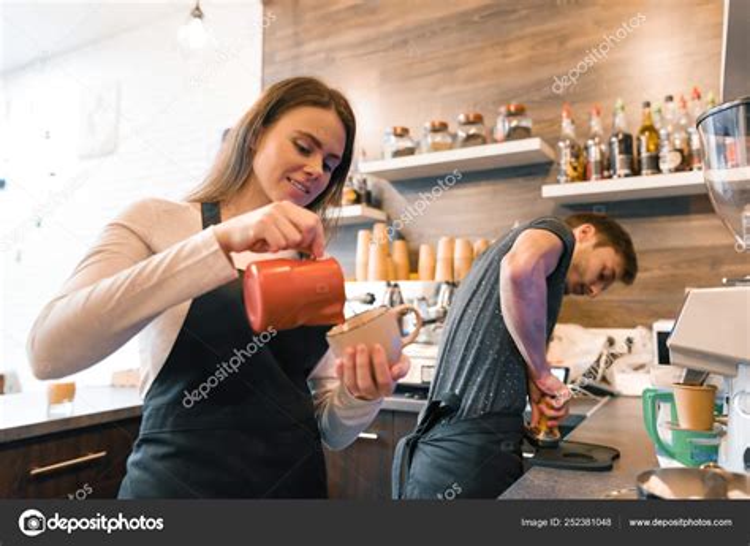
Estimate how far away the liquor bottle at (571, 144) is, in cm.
203.3
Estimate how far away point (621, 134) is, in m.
1.90
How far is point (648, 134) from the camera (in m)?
1.89
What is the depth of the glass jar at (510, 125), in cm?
212.7
